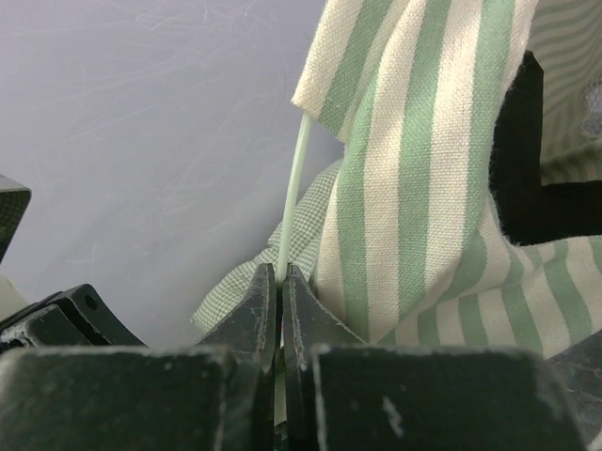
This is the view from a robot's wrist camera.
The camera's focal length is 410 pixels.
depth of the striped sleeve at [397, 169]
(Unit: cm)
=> About 12.4 cm.
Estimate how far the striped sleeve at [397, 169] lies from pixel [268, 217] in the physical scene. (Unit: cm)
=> About 50.1 cm.
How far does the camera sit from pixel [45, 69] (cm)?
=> About 41.2 cm.
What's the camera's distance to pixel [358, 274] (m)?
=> About 0.129 m.
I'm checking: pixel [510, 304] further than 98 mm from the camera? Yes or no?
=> Yes.
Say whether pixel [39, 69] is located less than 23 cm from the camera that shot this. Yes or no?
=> No.
